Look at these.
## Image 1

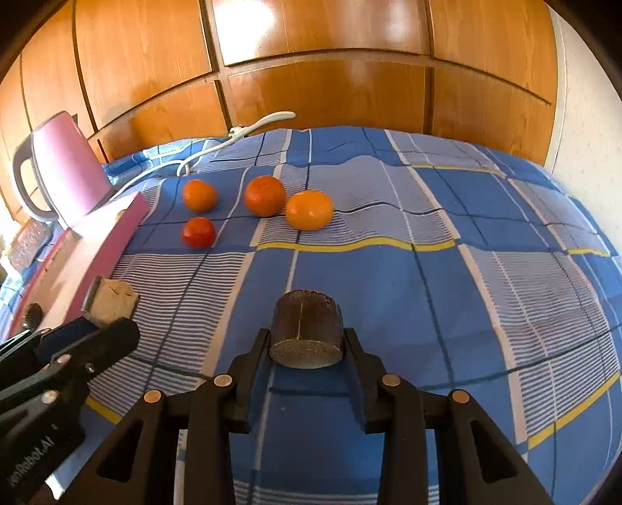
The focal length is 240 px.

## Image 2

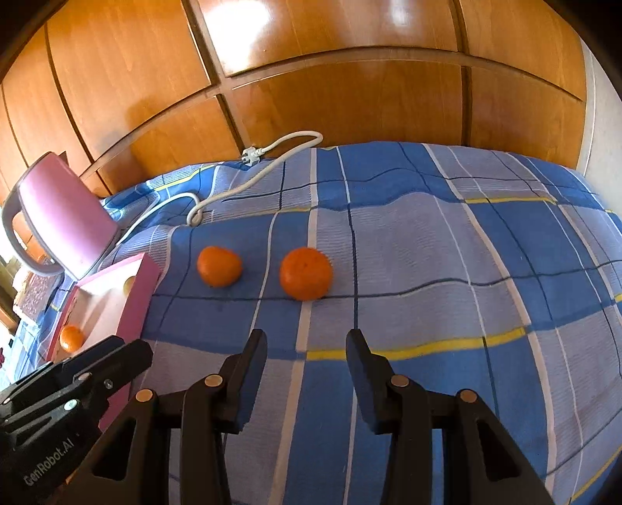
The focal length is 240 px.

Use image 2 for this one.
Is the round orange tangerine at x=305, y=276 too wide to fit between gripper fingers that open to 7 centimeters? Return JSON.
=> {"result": false}
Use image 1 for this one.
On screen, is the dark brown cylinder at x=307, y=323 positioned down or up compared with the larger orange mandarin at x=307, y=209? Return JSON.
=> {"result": "down"}
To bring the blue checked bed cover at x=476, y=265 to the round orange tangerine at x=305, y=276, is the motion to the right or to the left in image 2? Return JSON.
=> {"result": "left"}
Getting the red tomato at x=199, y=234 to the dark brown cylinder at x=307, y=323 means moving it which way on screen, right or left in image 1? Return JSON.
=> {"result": "right"}
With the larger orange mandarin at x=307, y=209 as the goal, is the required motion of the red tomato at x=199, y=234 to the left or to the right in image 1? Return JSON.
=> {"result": "right"}
